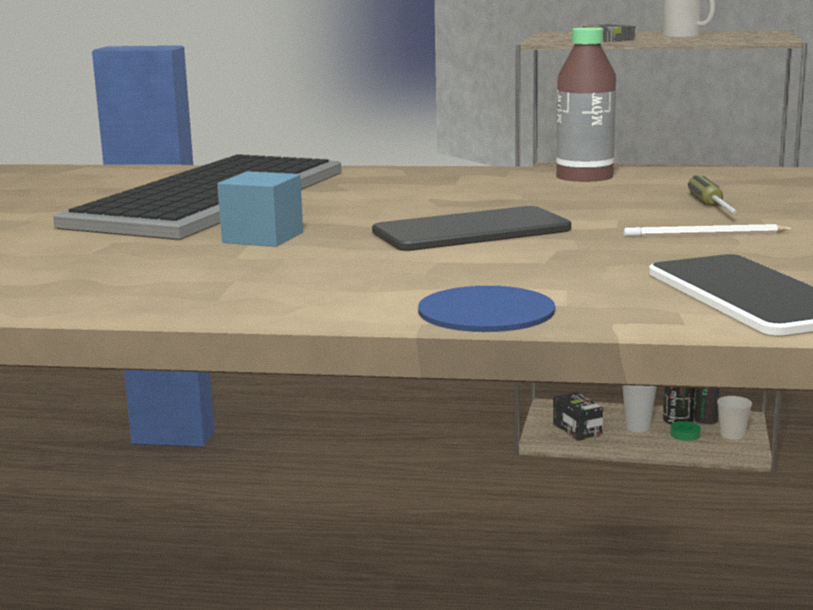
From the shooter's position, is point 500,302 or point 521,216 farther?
point 521,216

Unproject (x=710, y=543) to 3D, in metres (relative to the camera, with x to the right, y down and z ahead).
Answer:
(0.580, 0.456, 2.254)

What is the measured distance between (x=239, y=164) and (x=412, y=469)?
148.6 centimetres

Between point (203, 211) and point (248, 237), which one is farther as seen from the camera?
point (203, 211)

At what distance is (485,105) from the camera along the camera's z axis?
5956mm

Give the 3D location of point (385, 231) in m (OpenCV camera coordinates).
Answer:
(-0.017, -0.059, 0.958)

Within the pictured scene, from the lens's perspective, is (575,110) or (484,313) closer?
(484,313)

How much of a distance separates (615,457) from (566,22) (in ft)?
10.392

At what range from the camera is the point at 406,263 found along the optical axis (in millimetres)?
893

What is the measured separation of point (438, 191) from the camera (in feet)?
3.748

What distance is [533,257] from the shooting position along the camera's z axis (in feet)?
2.962

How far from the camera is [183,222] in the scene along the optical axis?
3.225 feet

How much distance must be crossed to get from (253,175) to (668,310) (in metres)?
0.381

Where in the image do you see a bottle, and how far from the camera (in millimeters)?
(586, 111), 1150 millimeters

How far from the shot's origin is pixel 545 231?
96.6cm

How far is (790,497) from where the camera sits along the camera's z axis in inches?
95.57

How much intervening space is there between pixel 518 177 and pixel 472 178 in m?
0.047

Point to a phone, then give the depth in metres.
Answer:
(743,291), 0.775 metres

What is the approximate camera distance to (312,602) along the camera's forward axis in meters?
2.087
